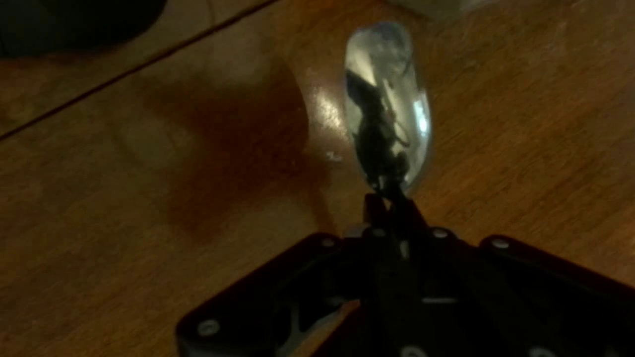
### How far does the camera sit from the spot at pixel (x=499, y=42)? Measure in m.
0.235 meters.

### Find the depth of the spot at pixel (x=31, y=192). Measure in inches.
It's 6.8 inches away.

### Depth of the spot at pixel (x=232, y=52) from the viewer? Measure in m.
About 0.188 meters from the camera.

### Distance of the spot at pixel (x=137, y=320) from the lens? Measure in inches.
Approximately 7.9 inches.

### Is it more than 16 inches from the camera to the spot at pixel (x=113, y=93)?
No

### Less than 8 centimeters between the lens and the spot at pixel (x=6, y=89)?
No

